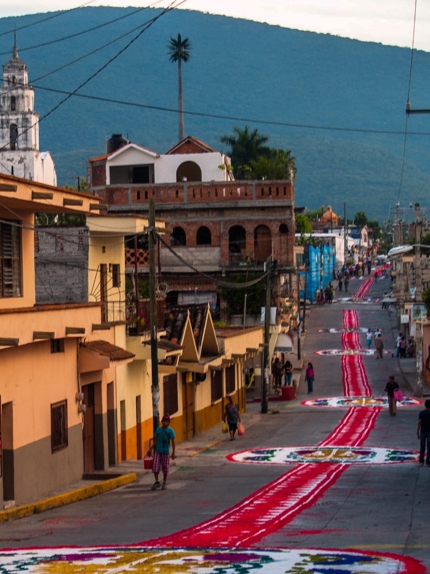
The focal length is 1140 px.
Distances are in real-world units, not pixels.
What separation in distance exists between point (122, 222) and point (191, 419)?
13080mm

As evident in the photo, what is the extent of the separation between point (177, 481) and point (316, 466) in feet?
16.7

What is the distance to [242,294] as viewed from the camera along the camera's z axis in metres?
77.4

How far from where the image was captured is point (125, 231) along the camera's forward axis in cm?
3545

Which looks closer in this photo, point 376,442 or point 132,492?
point 132,492

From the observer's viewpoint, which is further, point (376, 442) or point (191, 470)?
point (376, 442)

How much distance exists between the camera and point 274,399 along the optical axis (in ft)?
200

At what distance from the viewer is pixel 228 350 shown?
171 feet

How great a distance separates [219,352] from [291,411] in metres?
8.15

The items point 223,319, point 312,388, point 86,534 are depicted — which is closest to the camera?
point 86,534

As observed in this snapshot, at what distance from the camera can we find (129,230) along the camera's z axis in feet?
116

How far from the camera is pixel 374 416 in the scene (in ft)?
161

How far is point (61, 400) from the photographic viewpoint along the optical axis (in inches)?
1106

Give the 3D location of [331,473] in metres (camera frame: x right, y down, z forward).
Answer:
(3.10, 4.95, 30.14)

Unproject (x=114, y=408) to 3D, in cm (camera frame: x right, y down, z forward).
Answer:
(-297, 359, 3335)

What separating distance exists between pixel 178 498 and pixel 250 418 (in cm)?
2726

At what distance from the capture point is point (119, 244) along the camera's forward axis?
37301 mm

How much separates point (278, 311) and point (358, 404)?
2168 cm

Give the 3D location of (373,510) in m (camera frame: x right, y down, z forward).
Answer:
(2.94, 4.15, 21.02)

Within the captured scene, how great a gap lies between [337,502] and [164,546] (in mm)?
9090

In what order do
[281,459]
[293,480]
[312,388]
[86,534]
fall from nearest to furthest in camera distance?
[86,534]
[293,480]
[281,459]
[312,388]

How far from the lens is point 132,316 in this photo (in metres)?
38.4

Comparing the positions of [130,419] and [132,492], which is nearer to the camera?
[132,492]
